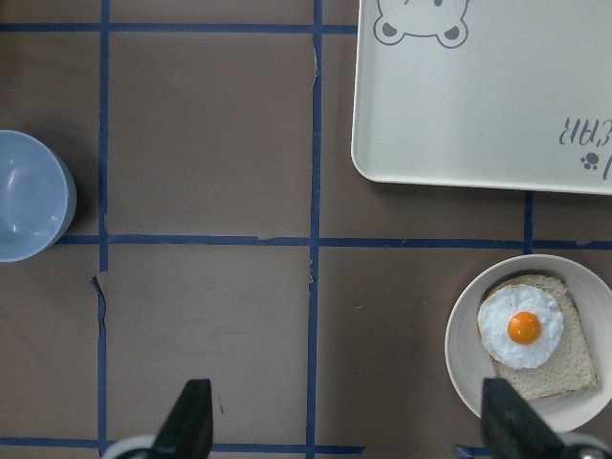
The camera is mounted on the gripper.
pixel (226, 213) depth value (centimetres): 50.4
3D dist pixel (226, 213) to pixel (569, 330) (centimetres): 40.0
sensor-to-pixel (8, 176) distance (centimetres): 49.7
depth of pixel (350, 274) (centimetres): 50.4
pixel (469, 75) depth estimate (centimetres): 49.6
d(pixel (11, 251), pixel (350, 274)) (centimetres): 36.9
